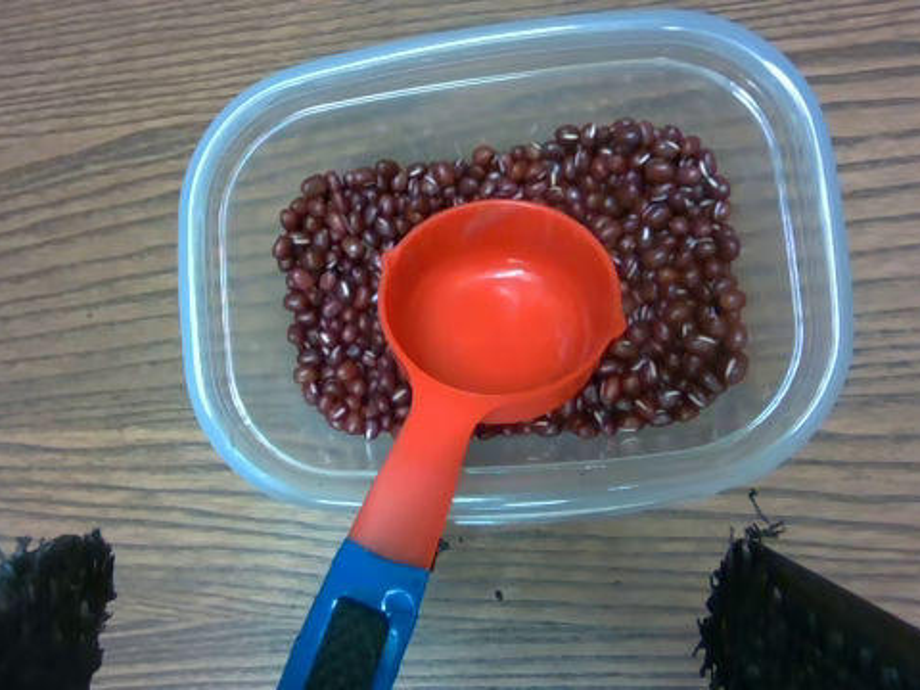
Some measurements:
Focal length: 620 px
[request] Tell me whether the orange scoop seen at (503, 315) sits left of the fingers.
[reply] no
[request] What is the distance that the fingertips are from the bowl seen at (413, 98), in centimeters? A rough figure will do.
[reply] around 12 cm
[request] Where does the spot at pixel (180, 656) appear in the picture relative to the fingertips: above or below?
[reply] below
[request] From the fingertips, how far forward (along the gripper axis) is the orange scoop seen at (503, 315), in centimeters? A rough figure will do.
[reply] around 10 cm
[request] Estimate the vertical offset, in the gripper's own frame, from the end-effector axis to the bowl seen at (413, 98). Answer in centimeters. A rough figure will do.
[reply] up: 6 cm
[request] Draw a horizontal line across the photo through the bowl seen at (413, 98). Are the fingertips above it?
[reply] no
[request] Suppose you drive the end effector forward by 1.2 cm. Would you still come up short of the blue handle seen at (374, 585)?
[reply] yes
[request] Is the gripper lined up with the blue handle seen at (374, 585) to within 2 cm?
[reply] no
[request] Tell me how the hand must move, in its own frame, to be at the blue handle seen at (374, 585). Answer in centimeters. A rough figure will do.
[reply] left: 1 cm / down: 3 cm / forward: 3 cm
